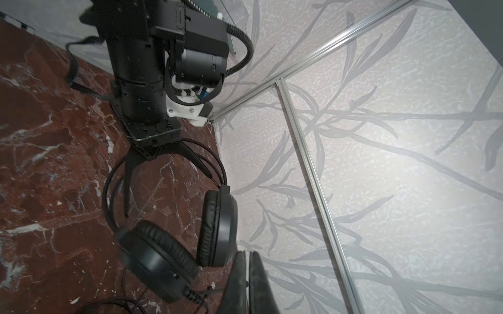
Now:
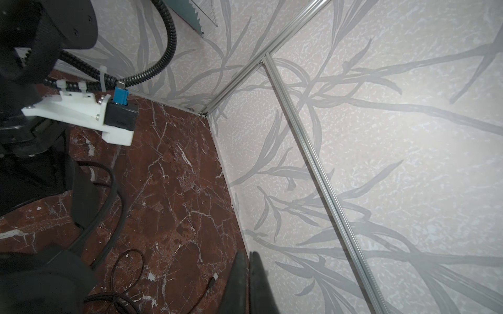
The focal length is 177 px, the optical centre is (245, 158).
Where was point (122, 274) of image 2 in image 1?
[131, 278]
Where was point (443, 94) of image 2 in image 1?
[431, 145]
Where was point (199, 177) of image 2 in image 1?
[204, 184]
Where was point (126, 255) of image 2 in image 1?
hidden
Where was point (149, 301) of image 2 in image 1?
[154, 307]
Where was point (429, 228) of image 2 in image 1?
[410, 257]
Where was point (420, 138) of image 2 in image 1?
[409, 179]
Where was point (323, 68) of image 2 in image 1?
[332, 102]
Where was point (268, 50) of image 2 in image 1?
[283, 75]
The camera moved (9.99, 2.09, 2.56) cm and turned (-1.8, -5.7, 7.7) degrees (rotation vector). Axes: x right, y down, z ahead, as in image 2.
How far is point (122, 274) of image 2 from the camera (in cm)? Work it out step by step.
Match in image 1: (131, 278)
Lens distortion: small, but non-square pixels can throw off triangulation
Depth ≈ 40.1 cm
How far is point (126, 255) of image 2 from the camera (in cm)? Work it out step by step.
Match in image 1: hidden, so can't triangulate
Depth ≈ 42.1 cm
